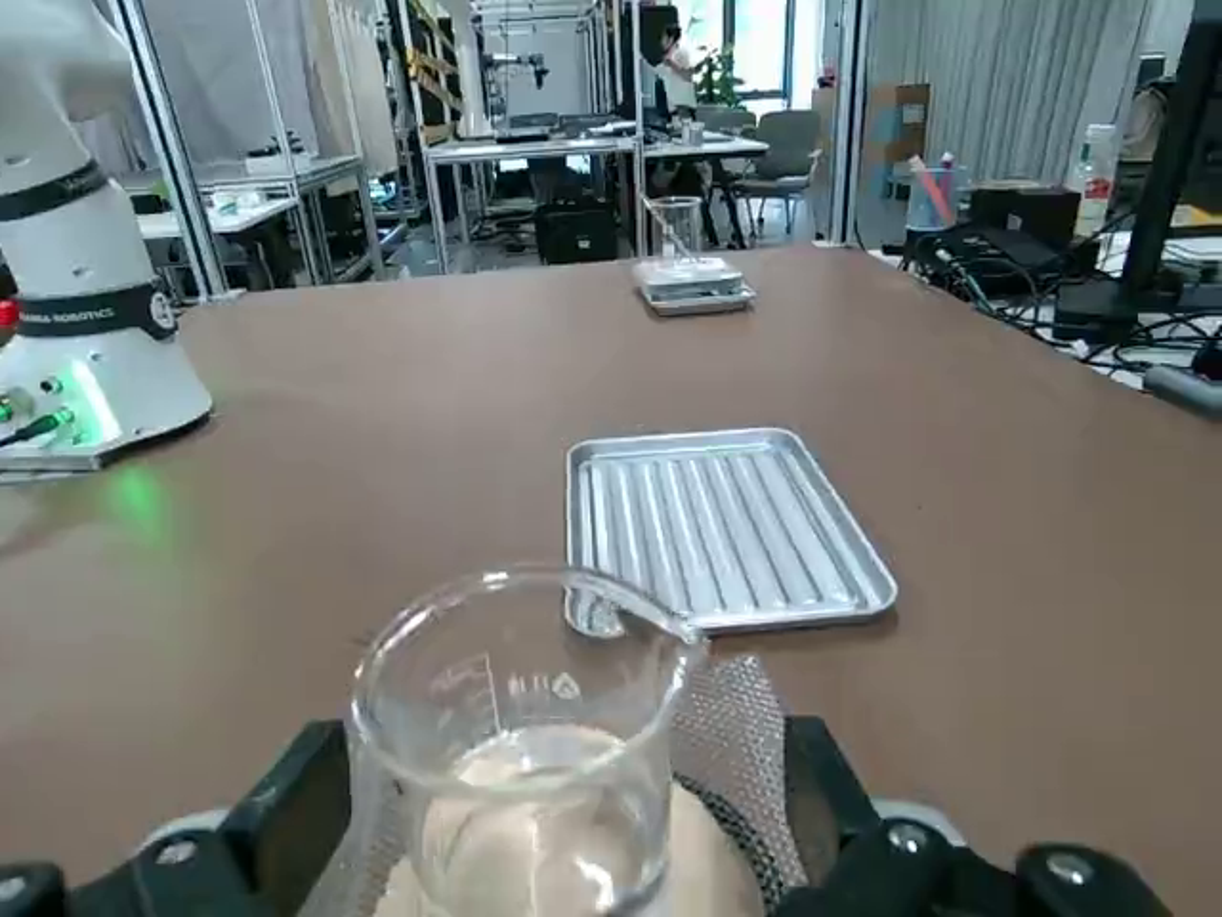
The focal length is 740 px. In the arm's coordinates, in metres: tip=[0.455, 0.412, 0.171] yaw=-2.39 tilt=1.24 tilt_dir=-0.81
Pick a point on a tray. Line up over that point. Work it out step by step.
Tray: at (728, 524)
Going straight down, the gripper lands at: (579, 778)
Gap right in the picture: about 0.082 m
Gap up in the picture: about 0.334 m
Picture right, in the arm's axes = (cos(yaw), sin(yaw)) = (cos(-2.39), sin(-2.39)) = (-0.731, -0.683)
Picture up, in the arm's axes = (-sin(yaw), cos(yaw)) = (0.683, -0.731)
Move = gap right * picture right + gap up * picture up = 0.082 * (-0.731, -0.683) + 0.334 * (0.683, -0.731) = (0.168, -0.300) m
New position = tip + move = (0.455, 0.412) + (0.168, -0.300) = (0.623, 0.112) m
Distance to move = sqrt(0.168^2 + (-0.300)^2) = 0.344 m
Already lined up (within 0.02 m)? 0.344 >= 0.02, so no
